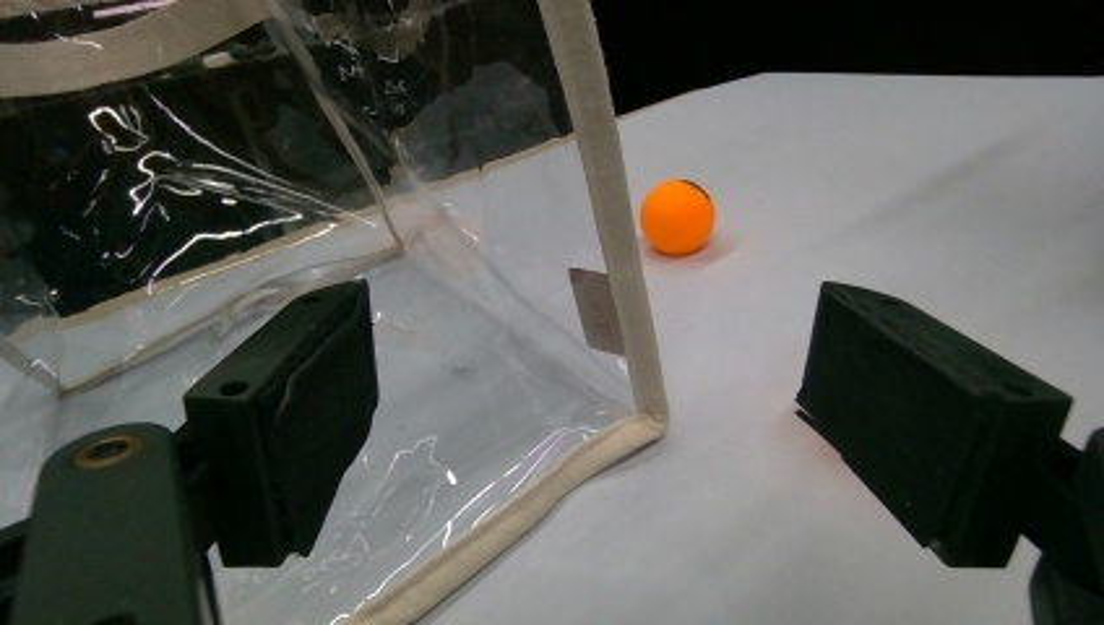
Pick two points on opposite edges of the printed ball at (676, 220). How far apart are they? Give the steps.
Actual size: about 4.1 cm
Endpoints: (676, 178), (676, 256)
Apparent size = 256 - 178 = 78 px
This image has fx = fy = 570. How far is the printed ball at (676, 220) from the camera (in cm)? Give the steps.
Distance = focal length * actual size / apparent size = 570 * 4.1 / 78 = 30.0 cm
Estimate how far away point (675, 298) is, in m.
0.273
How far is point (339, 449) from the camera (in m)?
0.087
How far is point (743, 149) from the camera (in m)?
0.453
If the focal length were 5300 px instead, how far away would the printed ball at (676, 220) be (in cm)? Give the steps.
Distance = focal length * actual size / apparent size = 5300 * 4.1 / 78 = 278.6 cm
